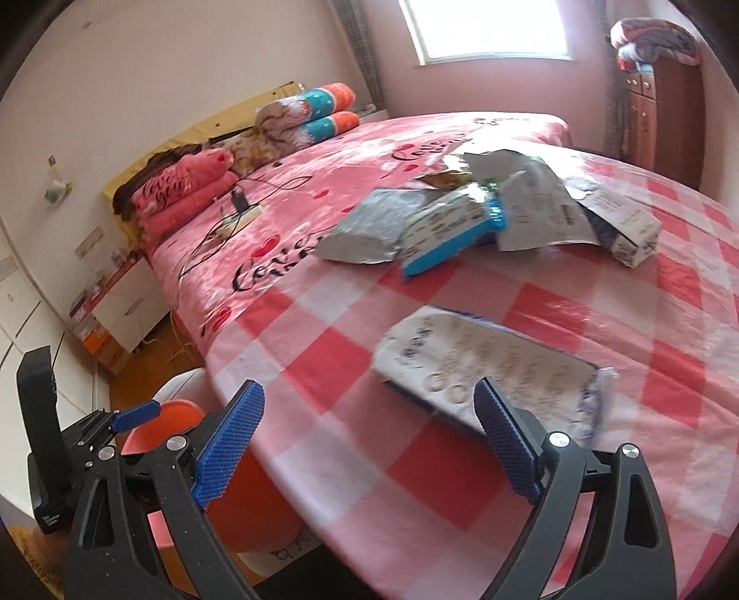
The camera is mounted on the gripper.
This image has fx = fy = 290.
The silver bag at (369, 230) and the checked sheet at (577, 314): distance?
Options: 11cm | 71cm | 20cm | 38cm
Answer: 20cm
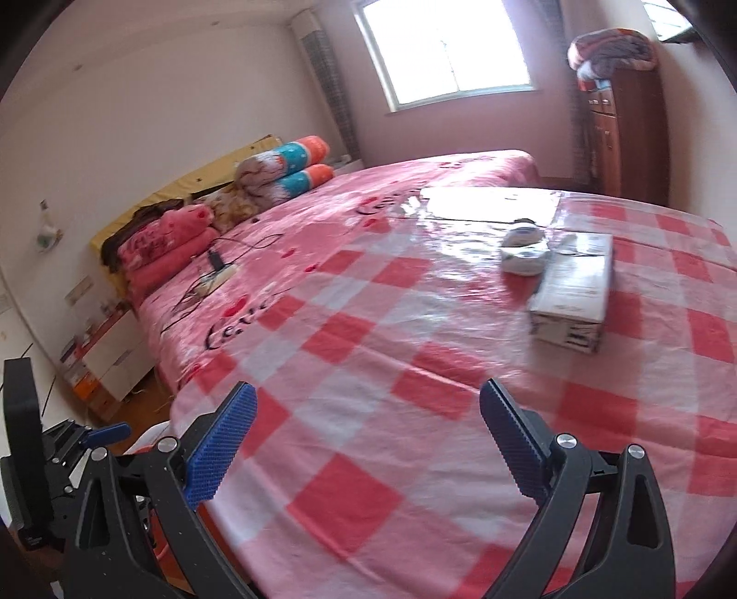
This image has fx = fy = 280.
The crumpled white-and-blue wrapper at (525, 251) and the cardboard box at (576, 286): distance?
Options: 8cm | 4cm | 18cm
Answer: 8cm
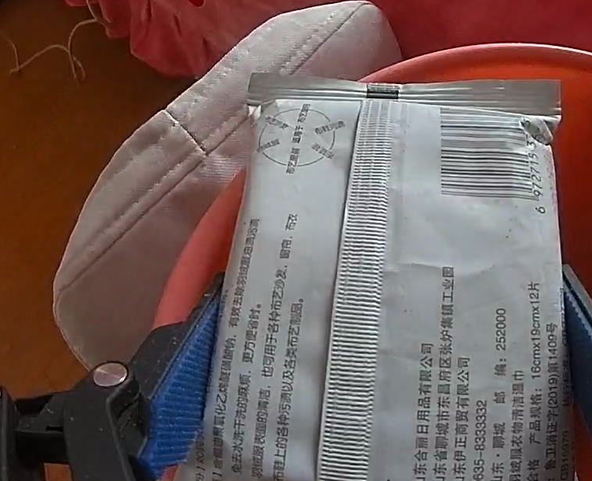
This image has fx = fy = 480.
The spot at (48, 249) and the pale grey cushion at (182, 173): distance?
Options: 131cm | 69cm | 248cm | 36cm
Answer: 69cm
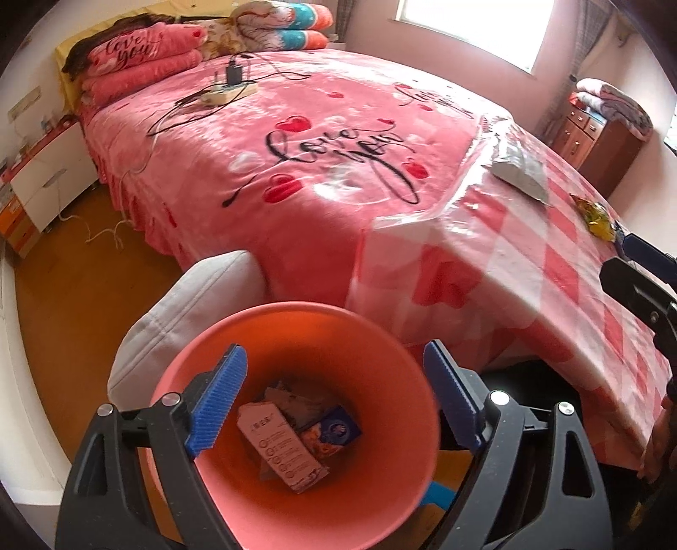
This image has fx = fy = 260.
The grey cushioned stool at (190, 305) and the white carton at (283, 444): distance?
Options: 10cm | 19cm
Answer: 19cm
